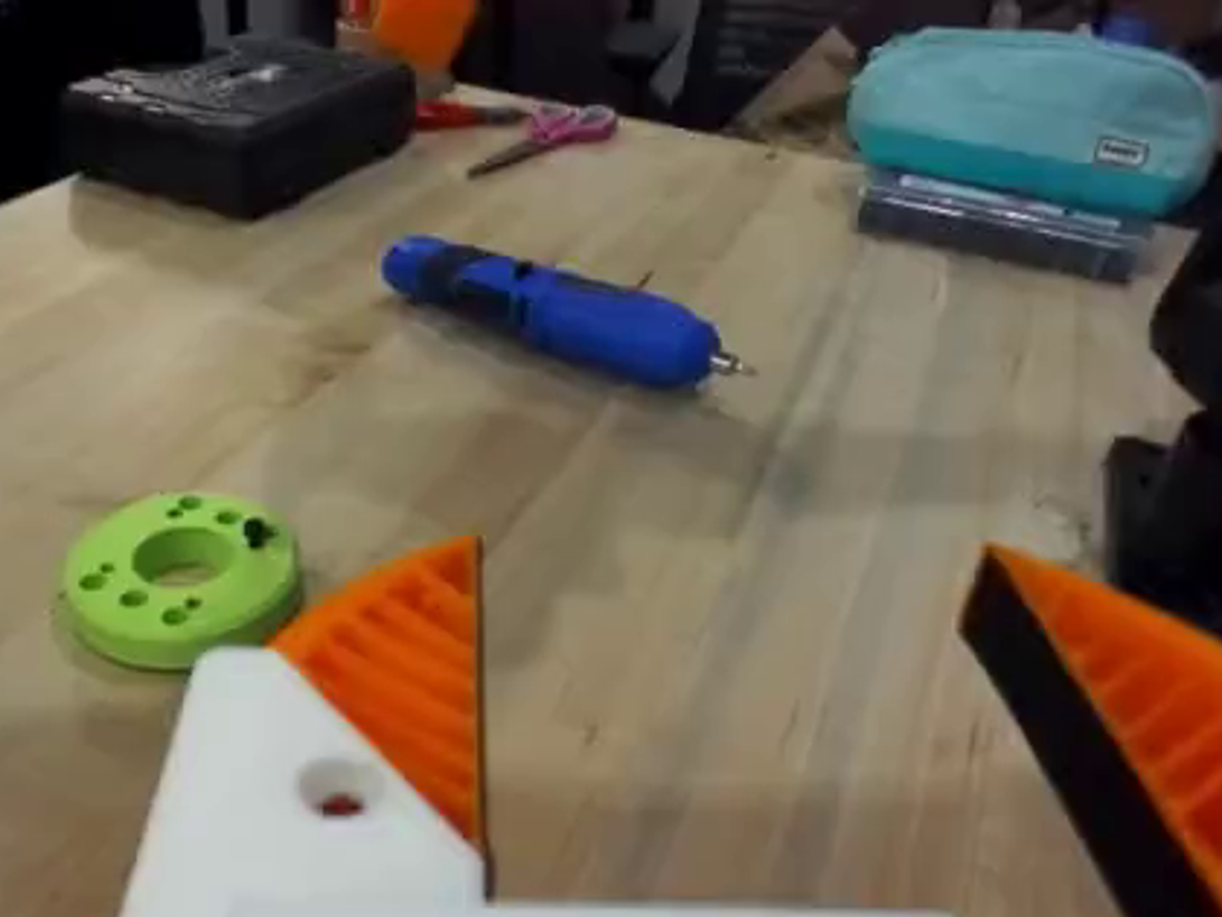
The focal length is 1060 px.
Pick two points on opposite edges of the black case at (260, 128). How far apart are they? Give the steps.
Actual size ≈ 26.5 cm
Edge pixels: (62, 128), (411, 128)
Apparent size = 411 - 62 = 349 px
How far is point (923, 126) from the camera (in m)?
0.746
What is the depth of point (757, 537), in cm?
47.4
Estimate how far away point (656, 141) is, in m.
0.918
